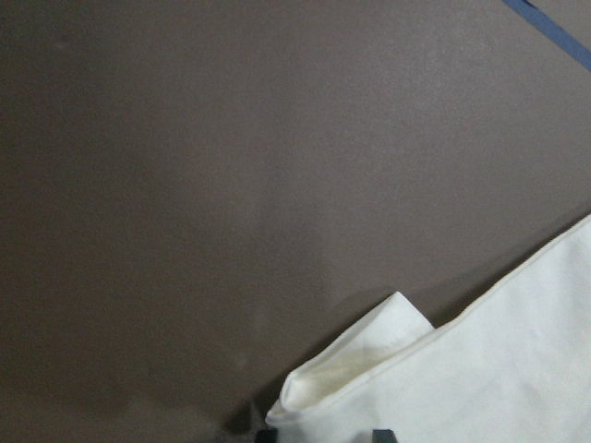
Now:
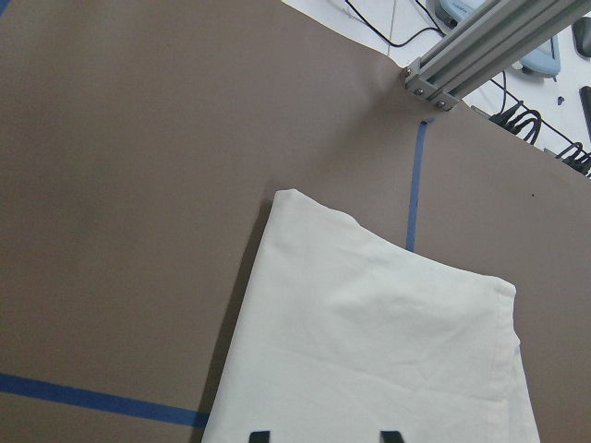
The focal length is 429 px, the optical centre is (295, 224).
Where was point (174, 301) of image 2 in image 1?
out of view
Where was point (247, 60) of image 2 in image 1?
out of view
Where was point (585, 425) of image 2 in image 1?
out of view
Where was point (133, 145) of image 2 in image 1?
out of view
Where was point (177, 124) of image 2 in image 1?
out of view
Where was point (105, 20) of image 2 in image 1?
out of view
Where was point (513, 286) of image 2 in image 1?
out of view
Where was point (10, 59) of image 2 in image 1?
out of view
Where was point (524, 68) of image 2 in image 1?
out of view
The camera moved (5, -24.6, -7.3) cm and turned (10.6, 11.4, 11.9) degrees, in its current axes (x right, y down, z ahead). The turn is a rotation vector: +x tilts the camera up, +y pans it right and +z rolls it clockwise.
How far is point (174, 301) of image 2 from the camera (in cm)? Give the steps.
In image 1: out of view, so can't triangulate
Depth by eye ≈ 31.3 cm
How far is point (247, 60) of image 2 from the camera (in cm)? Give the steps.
In image 1: out of view, so can't triangulate
Depth by eye ≈ 40.3 cm
